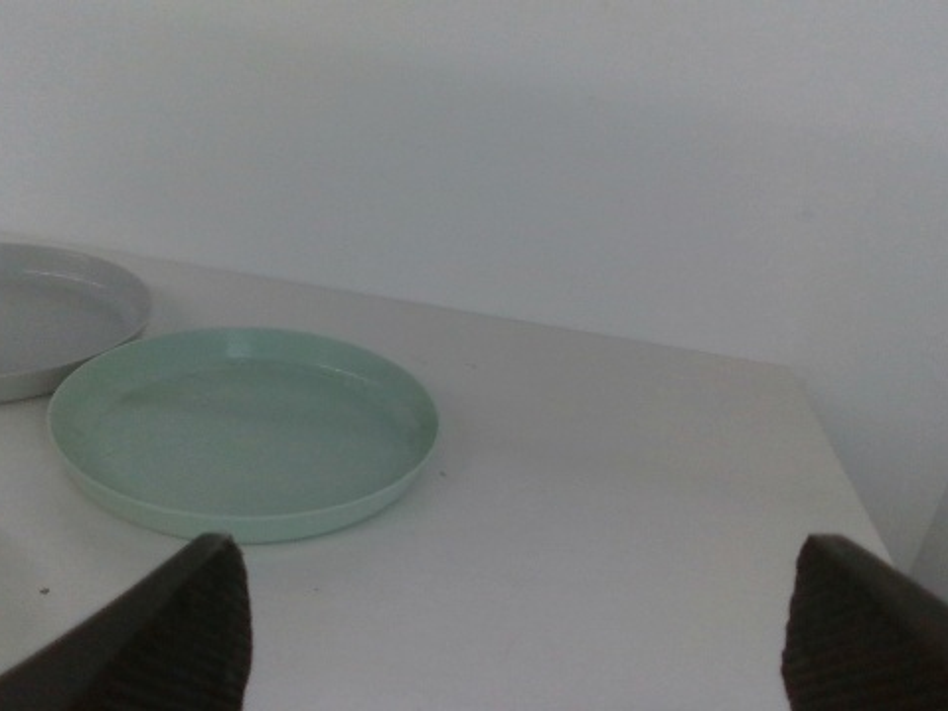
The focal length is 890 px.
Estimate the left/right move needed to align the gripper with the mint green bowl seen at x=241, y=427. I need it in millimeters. left by 127
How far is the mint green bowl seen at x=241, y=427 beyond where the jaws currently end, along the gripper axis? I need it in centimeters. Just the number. 31.5
